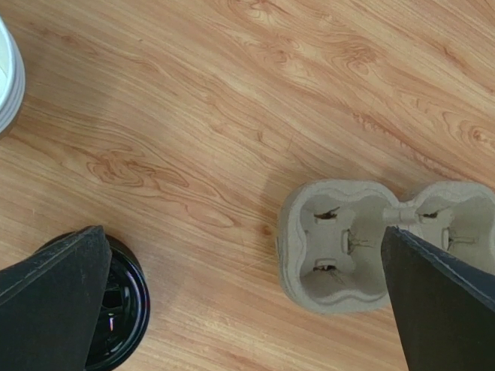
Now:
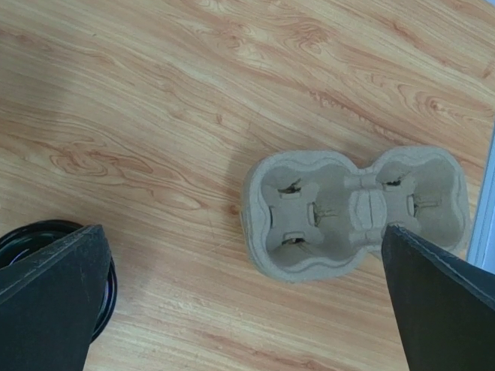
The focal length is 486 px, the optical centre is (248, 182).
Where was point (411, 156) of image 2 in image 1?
[453, 192]
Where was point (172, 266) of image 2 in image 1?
[200, 284]
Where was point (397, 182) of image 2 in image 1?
[434, 215]
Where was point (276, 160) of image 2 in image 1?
[318, 188]
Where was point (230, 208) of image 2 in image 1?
[264, 228]
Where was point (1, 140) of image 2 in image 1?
[40, 144]
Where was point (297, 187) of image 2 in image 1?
[333, 213]
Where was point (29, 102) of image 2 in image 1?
[70, 106]
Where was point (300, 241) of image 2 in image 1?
[331, 268]
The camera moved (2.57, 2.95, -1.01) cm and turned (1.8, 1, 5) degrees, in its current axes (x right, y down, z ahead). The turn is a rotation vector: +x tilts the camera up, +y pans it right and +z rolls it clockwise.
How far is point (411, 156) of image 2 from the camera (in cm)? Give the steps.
In image 1: (453, 192)
Lens distortion: small
With the camera's turn undone = (453, 192) rotated by (-1.8, -1, -5) degrees = (444, 190)
Shift in y = 190 - 156 = 34 px
Pixels from centre = 190 - 182 = 8 px
Depth = (focal length · move down - pixels from centre · move ahead) / shift = (486 · 2.95 - 8 · (-1.01)) / 34 = (1433.7 - (-8.08)) / 34 = 1441.78 / 34 = 42.4 cm
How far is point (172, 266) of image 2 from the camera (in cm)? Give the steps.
In image 1: (200, 284)
Lens distortion: small
With the camera's turn undone = (200, 284) rotated by (-1.8, -1, -5) degrees = (201, 304)
Shift in y = 304 - 266 = 38 px
Pixels from centre = 304 - 182 = 122 px
Depth = (focal length · move down - pixels from centre · move ahead) / shift = (486 · 2.95 - 122 · (-1.01)) / 38 = (1433.7 - (-123.22)) / 38 = 1556.92 / 38 = 41.0 cm
